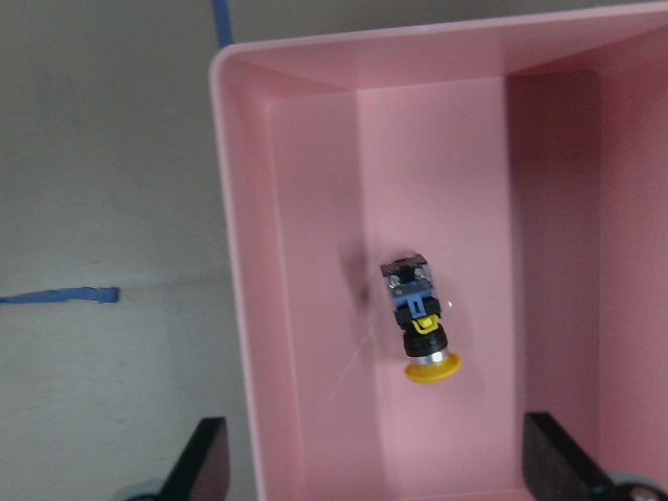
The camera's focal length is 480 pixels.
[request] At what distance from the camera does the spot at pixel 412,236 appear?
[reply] 33.5 cm.
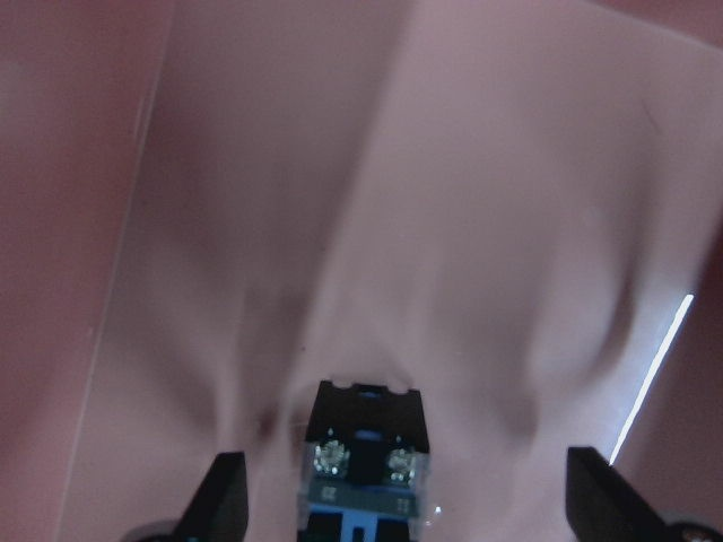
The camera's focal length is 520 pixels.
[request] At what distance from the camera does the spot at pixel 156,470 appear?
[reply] 16.4 cm.
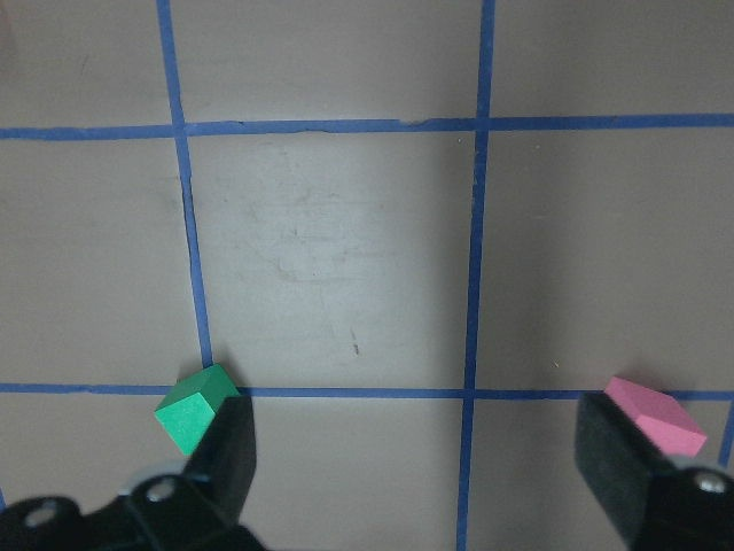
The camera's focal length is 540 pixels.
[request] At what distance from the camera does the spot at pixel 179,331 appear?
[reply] 48.1 cm.
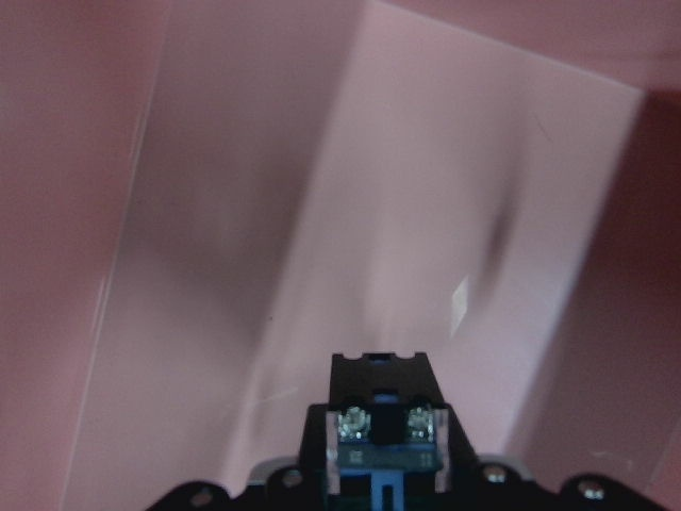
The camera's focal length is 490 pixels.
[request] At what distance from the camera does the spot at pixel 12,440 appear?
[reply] 15.0 cm.
